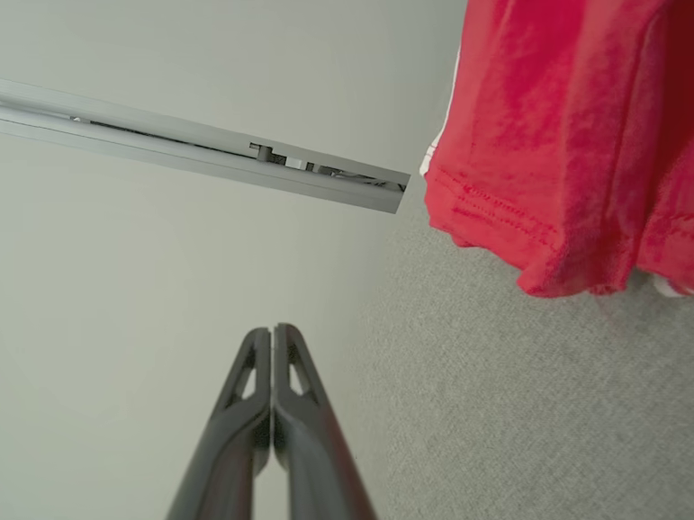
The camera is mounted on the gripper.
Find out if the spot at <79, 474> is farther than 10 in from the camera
yes

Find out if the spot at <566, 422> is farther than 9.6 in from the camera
no

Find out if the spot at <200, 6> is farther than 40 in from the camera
no

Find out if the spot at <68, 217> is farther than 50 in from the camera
no

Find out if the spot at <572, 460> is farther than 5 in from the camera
yes

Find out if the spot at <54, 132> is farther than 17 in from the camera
yes

